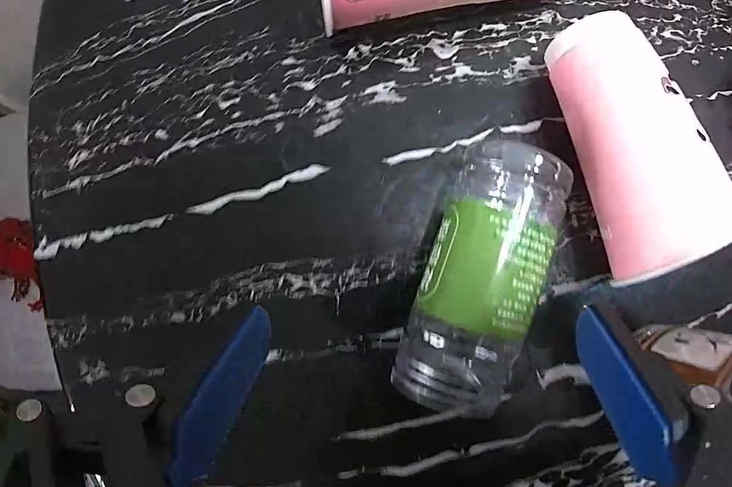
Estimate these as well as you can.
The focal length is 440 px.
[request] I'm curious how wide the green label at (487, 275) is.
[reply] 0.054m
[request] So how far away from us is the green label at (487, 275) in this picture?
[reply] Its depth is about 0.190m.
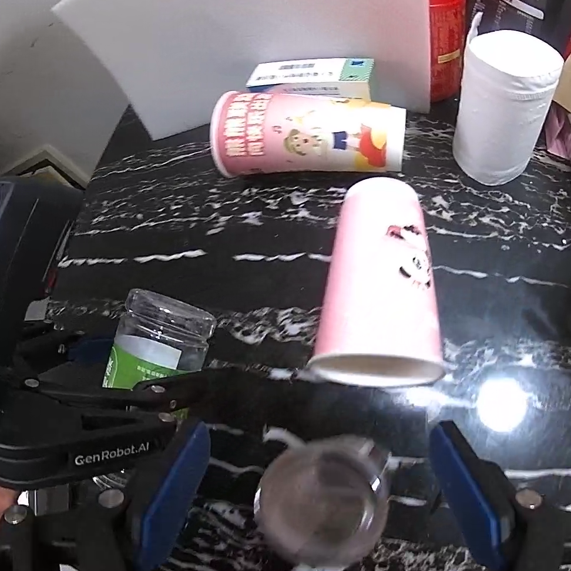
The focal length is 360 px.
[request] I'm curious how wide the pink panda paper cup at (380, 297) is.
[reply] 0.070m
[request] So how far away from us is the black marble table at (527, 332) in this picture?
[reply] Its depth is about 0.252m.
